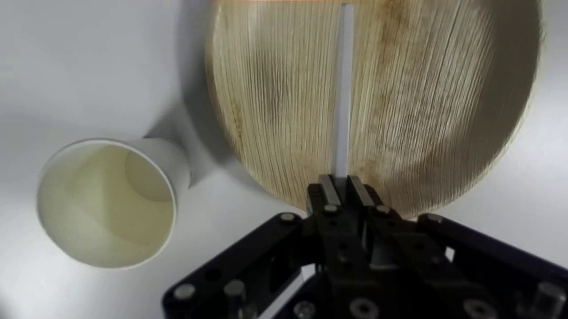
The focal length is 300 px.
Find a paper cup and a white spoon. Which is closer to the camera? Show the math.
Paper cup: at (109, 205), depth ≈ 21.7 cm
White spoon: at (345, 93), depth ≈ 16.7 cm
Compare the depths: 16.7 < 21.7
Closer to the camera: white spoon
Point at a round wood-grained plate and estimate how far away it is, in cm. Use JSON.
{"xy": [282, 115], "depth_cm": 24.6}
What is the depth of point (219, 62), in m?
0.22
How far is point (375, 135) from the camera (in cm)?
25.4
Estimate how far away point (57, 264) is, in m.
0.27
